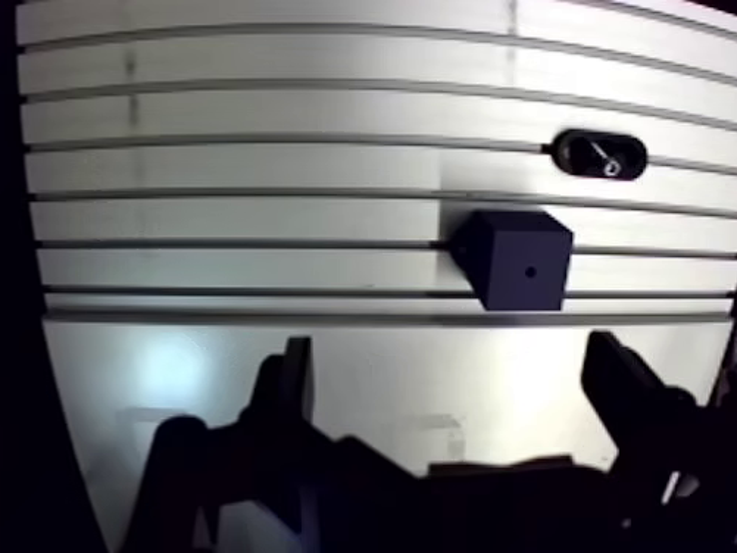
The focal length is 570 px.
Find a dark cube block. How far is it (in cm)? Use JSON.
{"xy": [508, 244], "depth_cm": 46.3}
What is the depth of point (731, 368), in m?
0.592
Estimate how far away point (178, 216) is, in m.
0.513
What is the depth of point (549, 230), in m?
0.467
